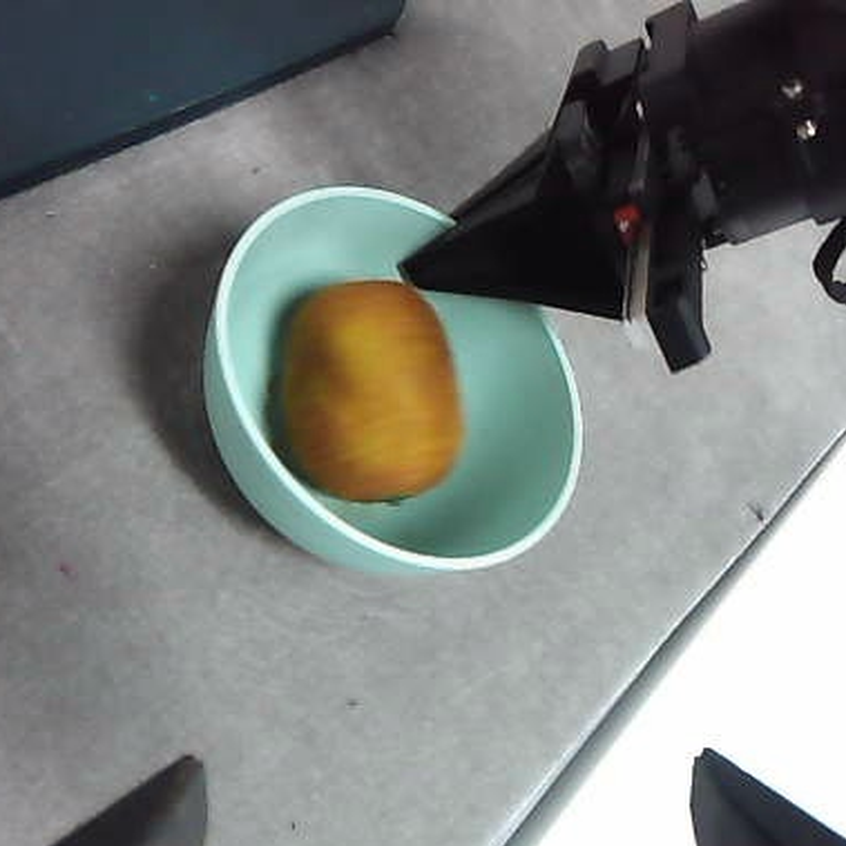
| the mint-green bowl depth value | 31.8 centimeters |
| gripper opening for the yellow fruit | 5.3 centimeters |
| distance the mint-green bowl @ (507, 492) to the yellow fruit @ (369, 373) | 5.8 centimeters |
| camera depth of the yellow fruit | 29.7 centimeters |
